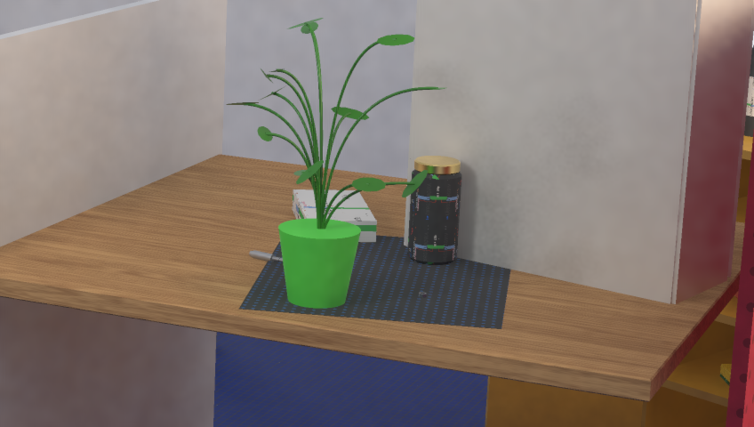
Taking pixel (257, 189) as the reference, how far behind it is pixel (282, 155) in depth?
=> 2.96 m
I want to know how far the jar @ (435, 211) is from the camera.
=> 2.98 m
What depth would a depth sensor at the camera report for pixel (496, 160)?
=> 2.99 m
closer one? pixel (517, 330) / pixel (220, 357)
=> pixel (517, 330)
